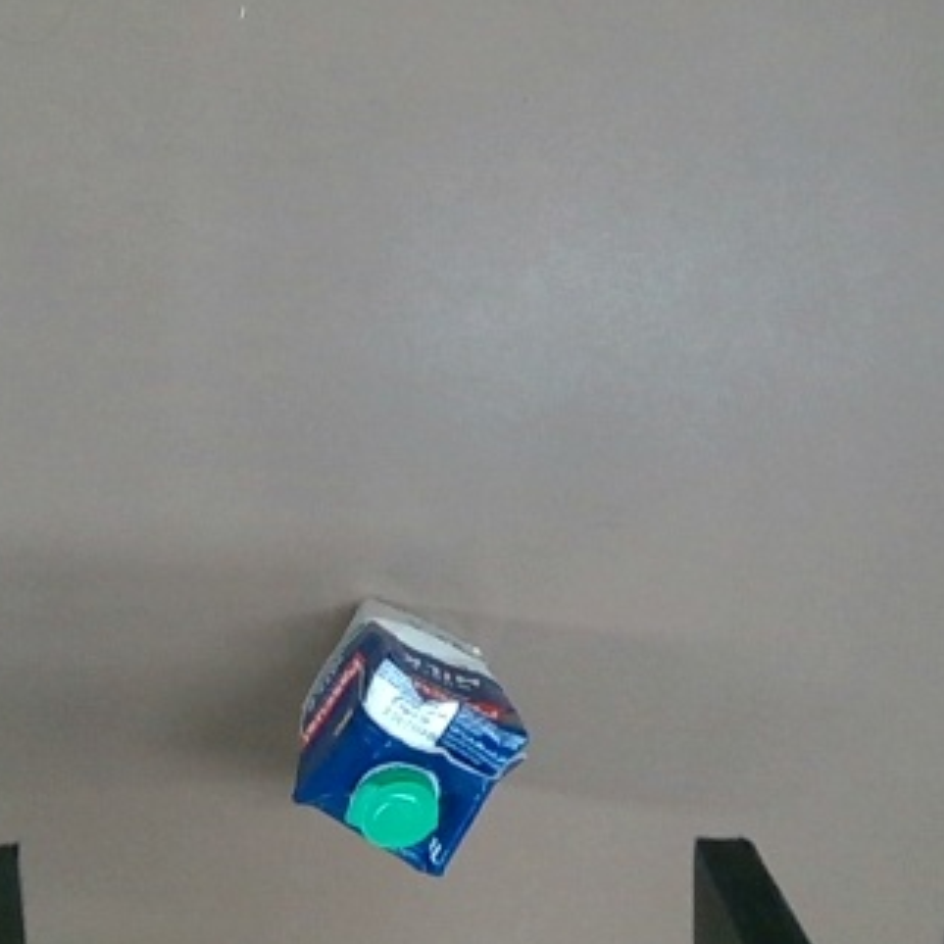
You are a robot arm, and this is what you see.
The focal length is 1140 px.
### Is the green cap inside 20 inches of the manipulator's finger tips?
yes

